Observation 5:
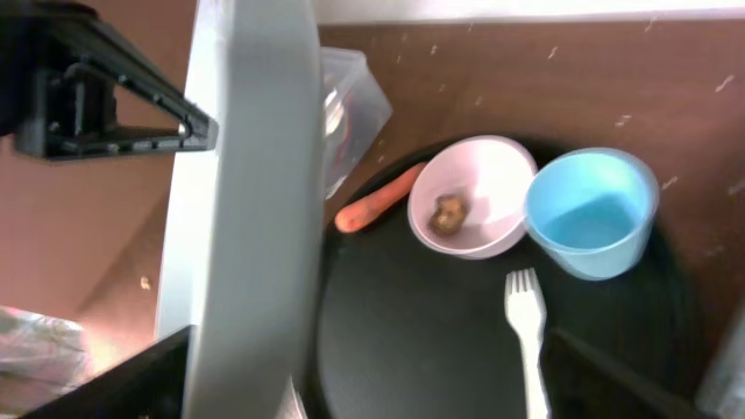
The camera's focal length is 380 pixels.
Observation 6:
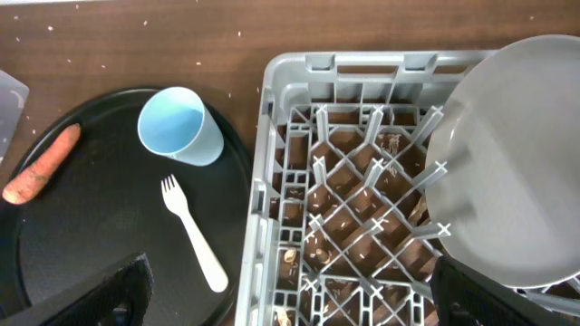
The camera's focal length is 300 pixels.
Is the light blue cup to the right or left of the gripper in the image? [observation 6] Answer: Left.
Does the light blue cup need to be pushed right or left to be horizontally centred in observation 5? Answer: Left.
